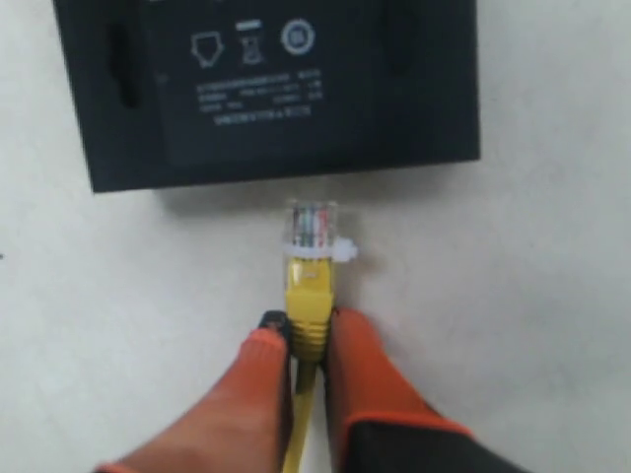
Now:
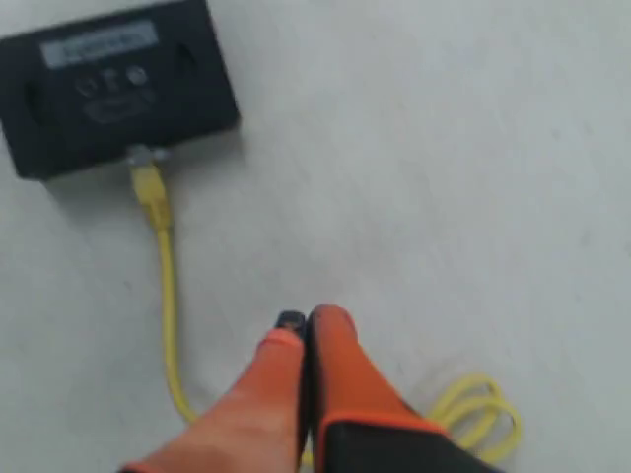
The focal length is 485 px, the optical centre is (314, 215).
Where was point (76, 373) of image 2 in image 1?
[248, 262]
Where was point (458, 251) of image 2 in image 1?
out of view
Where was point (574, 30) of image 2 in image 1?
out of view
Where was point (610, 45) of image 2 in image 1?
out of view
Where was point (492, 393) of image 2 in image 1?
out of view
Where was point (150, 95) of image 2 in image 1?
moved
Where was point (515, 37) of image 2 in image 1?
out of view
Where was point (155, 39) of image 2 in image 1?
out of view
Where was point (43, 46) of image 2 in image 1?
out of view
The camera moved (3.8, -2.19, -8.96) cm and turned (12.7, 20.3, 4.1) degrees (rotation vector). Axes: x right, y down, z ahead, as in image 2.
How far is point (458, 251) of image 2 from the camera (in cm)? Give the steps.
In image 1: out of view, so can't triangulate
Depth ≈ 23.6 cm
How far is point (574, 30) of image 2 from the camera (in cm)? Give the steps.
In image 1: out of view, so can't triangulate
Depth ≈ 24.9 cm
